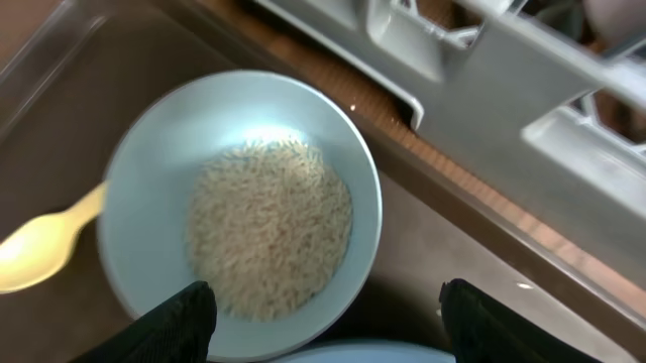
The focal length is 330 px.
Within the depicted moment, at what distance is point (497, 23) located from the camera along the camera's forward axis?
89 millimetres

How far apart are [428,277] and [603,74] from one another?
121mm

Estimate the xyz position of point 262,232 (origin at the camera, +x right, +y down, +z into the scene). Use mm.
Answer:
(-34, 27, 177)

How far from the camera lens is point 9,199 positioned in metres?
0.195

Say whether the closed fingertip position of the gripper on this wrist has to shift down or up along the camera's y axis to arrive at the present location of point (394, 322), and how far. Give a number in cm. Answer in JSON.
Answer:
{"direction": "down", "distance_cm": 4.0}

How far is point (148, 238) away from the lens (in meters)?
0.159

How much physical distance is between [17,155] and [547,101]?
0.276 m

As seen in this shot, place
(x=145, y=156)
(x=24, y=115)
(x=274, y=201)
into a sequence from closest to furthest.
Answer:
(x=145, y=156), (x=274, y=201), (x=24, y=115)

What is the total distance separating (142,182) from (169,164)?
0.049ft

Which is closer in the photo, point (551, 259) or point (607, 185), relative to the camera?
point (607, 185)

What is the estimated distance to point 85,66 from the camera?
20.3cm

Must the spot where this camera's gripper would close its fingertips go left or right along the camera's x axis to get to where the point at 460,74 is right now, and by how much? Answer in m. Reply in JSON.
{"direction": "right", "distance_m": 0.049}

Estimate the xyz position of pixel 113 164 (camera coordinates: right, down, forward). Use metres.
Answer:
(-0.095, -0.008, 0.146)

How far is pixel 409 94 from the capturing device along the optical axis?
0.493ft

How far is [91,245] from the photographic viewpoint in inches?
7.42

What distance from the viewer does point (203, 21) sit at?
20.0cm

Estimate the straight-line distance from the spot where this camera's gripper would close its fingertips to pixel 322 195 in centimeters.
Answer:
8.4

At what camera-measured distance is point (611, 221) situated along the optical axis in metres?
0.131

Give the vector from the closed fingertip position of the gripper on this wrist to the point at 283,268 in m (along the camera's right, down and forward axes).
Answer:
(-0.021, 0.011, 0.076)

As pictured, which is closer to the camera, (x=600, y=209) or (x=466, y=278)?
(x=600, y=209)

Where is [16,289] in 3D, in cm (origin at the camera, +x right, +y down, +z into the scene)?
(-17.5, 6.1, 18.5)

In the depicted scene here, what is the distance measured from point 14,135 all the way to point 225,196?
0.466 feet

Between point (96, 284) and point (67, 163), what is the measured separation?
7.5 centimetres

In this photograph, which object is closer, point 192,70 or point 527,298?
point 527,298

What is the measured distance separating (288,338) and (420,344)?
0.240 ft

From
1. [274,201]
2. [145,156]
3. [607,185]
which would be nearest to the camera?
[607,185]

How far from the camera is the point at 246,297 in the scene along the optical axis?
169 mm
